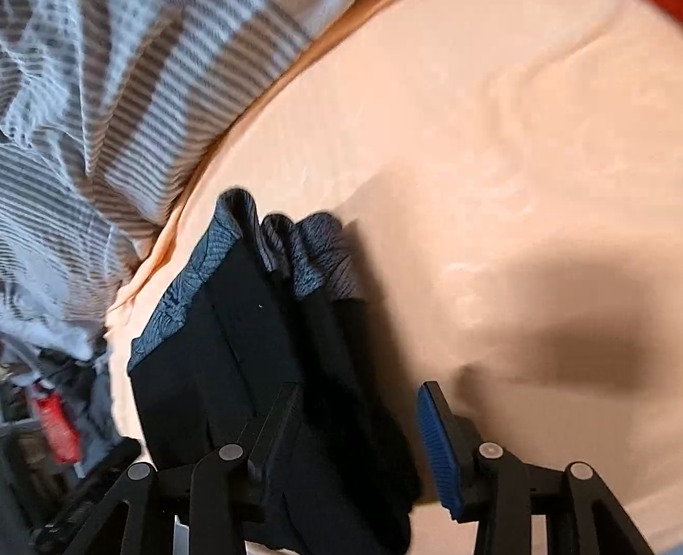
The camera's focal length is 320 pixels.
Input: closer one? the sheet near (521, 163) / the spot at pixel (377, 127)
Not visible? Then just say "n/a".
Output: the sheet near (521, 163)
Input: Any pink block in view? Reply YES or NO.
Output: NO
